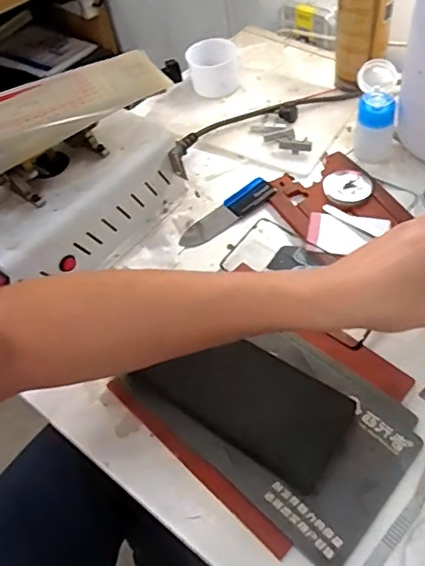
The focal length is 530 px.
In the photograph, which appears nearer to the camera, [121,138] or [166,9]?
[121,138]

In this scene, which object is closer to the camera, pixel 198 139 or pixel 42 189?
pixel 42 189

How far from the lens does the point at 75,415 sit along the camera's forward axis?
1.532ft

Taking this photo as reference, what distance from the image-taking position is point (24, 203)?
19.89 inches

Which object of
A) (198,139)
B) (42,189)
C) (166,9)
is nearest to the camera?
(42,189)

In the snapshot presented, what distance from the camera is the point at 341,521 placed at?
0.376 m

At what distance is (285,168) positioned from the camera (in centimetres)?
60.8

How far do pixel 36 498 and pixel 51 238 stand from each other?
0.341 meters

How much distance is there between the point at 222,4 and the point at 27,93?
971 mm

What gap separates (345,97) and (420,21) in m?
0.192

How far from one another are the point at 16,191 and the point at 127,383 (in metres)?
0.207

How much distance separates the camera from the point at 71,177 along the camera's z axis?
521 mm

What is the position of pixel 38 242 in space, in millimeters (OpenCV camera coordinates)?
(-151, -37, 480)

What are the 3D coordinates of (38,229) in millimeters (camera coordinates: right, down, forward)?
(-152, -49, 483)

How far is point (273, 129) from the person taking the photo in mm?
630

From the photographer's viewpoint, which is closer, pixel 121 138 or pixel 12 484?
pixel 121 138

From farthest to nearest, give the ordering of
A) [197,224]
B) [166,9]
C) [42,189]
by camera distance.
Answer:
[166,9] > [197,224] > [42,189]

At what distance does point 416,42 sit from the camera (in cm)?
47.5

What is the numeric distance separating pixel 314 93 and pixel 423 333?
368mm

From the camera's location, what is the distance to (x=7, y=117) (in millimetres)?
470

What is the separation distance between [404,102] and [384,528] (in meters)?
0.402

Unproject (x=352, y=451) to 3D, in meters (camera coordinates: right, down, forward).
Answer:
(0.104, 0.123, 0.392)

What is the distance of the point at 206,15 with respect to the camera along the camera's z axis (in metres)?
1.315
